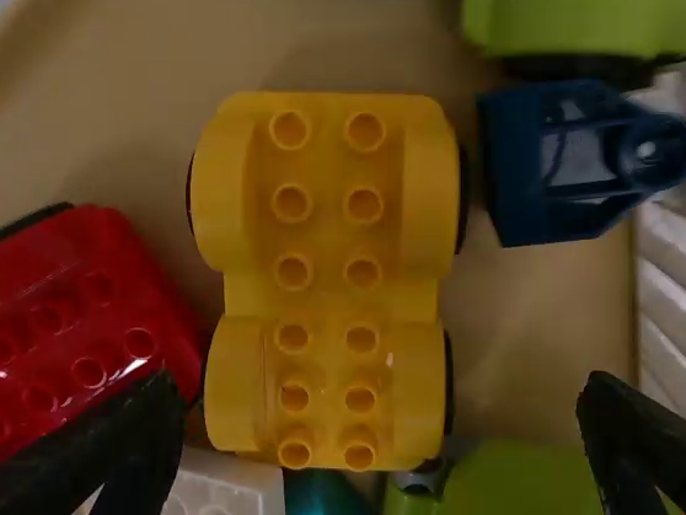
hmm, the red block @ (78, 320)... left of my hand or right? That's left.
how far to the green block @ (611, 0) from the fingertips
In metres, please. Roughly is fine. 0.09 m in a straight line.
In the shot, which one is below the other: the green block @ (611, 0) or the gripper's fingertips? The gripper's fingertips appear below the green block @ (611, 0) in the shot.
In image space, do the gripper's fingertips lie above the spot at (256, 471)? Yes.
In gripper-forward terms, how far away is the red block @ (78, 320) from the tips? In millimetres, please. I'd say 26 mm.
